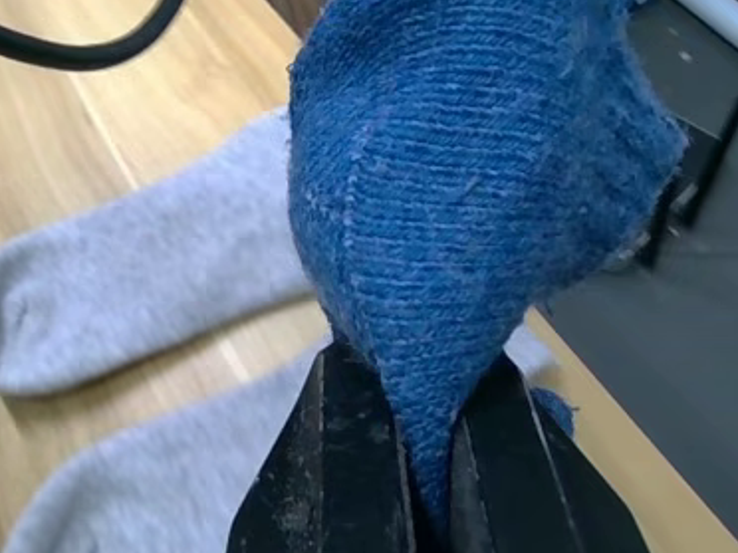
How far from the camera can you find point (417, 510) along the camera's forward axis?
2.88 inches

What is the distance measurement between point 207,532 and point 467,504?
0.198 m

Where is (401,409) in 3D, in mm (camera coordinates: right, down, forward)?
(3, 13, 75)

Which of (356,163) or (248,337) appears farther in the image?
(248,337)

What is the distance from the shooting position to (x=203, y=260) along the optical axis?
0.968ft

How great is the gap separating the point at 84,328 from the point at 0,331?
0.036 meters

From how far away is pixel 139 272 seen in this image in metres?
0.297

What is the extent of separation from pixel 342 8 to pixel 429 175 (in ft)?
0.078

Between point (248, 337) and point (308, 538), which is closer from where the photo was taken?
point (308, 538)

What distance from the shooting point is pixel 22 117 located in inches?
14.43

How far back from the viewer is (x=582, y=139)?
8.2 centimetres

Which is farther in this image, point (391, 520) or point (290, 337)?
point (290, 337)

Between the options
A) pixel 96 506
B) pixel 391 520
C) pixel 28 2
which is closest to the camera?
pixel 391 520

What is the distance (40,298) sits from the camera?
0.298m

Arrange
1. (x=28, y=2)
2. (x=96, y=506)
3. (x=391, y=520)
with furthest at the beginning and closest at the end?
1. (x=28, y=2)
2. (x=96, y=506)
3. (x=391, y=520)

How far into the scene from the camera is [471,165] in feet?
0.256

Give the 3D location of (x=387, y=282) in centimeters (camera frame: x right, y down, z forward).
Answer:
(0.2, 0.1, 7.7)

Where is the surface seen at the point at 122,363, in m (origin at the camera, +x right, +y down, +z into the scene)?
(-0.090, 0.032, 0.279)

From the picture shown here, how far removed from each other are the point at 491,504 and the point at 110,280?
258mm

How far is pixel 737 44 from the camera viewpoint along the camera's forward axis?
3.788 ft

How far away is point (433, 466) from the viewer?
74 mm

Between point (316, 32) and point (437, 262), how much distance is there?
0.033 metres

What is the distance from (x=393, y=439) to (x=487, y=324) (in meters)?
0.015
